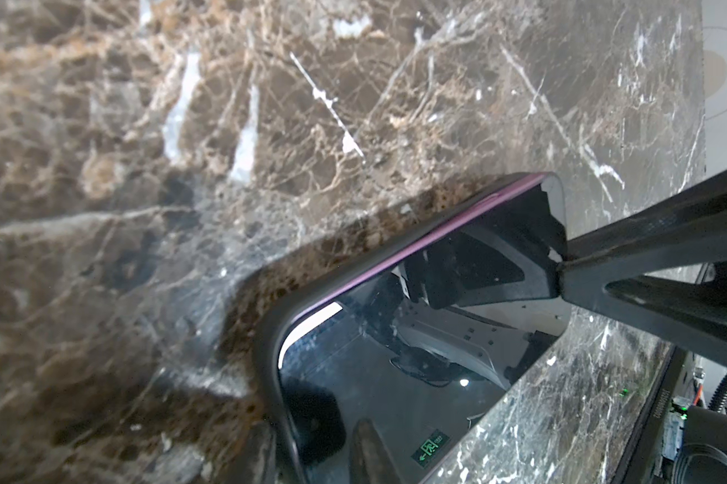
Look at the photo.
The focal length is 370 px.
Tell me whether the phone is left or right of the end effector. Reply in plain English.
Right, no doubt.

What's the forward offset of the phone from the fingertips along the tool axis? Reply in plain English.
About 2.4 cm, forward only.

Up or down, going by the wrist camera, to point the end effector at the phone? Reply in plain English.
Shift up, then it points at the phone.

